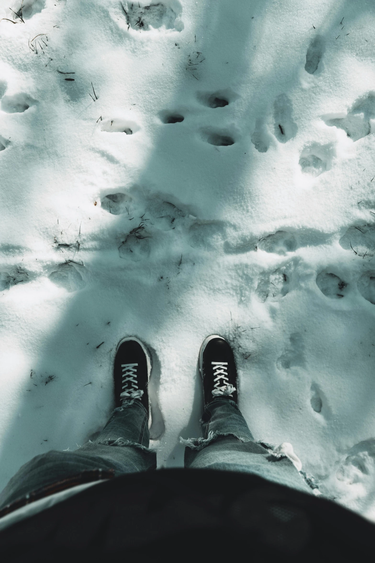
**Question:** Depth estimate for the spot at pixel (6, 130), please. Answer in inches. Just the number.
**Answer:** 46.9

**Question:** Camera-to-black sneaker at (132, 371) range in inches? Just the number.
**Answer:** 44.7

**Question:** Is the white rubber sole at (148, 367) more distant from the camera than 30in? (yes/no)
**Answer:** Yes.

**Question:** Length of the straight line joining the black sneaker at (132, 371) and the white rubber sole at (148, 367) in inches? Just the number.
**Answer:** 2.1

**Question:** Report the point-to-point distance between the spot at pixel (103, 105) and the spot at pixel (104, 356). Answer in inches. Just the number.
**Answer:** 29.3

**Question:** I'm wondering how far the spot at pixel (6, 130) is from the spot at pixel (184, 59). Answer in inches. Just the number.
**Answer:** 22.6

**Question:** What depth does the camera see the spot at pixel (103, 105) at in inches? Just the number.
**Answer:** 46.6

